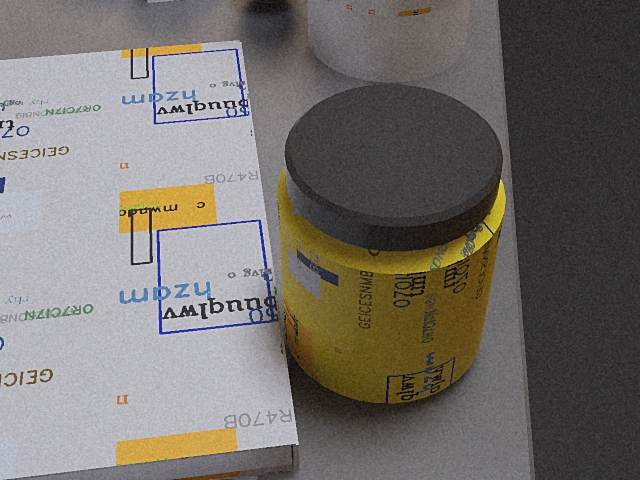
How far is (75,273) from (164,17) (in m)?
0.217

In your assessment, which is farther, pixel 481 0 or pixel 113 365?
pixel 481 0

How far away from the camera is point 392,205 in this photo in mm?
297

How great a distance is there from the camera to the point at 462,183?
304 millimetres

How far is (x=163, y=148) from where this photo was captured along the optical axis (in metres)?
0.440

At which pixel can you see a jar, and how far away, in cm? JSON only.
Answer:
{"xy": [388, 240], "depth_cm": 29.7}

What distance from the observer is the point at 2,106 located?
0.463 metres

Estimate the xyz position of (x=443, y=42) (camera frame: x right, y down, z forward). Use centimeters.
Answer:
(6.4, -10.3, 49.7)

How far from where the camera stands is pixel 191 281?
0.382m

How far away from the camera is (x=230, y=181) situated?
0.424 metres

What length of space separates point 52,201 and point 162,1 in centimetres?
19.2

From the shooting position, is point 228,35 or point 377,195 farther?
point 228,35

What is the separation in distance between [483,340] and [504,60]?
4.671 feet

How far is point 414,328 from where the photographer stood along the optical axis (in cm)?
32.4

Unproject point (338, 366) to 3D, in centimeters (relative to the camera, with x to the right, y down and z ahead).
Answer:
(0.7, 4.6, 34.5)

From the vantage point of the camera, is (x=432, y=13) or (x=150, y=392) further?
(x=432, y=13)

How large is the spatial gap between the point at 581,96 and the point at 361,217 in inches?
57.10

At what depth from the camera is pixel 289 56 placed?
0.521 meters
